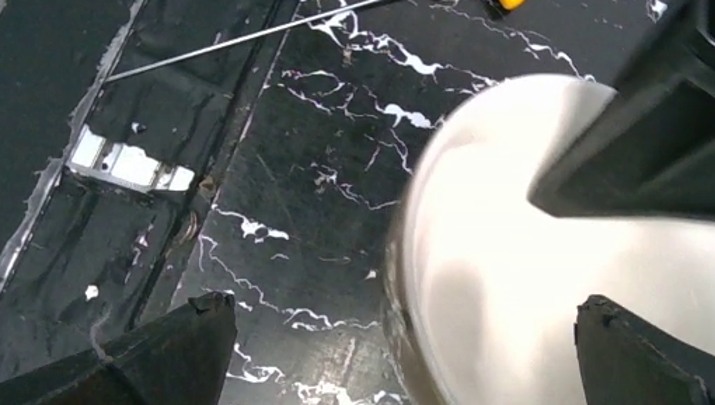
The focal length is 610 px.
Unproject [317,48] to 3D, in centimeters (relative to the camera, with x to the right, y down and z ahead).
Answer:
(-2.2, -9.0, 36.6)

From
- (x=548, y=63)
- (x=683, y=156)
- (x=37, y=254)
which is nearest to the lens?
(x=683, y=156)

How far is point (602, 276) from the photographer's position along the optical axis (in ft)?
0.619

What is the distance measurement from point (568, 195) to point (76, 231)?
25.9 centimetres

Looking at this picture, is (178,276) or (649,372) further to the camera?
(178,276)

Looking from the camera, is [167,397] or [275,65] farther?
[275,65]

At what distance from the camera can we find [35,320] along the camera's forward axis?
0.327m

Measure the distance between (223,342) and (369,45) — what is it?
26.3 centimetres

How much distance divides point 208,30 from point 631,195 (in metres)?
0.263

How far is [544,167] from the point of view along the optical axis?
0.609ft

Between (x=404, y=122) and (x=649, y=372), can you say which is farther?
(x=404, y=122)

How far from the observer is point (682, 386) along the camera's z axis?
81 millimetres

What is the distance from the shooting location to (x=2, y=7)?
33.8cm

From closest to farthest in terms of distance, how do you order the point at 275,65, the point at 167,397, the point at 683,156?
the point at 167,397, the point at 683,156, the point at 275,65

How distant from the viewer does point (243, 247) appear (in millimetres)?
346

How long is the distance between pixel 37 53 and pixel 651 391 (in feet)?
1.121

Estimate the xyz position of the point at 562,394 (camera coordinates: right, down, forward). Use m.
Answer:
(0.062, 0.058, 0.175)

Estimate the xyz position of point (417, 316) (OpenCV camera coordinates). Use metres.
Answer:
(0.015, 0.028, 0.148)

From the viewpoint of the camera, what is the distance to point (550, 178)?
187 millimetres

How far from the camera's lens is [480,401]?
0.167 metres

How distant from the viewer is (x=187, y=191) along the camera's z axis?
0.347 metres

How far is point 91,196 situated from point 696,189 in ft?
0.960

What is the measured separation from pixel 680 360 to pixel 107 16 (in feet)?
1.109
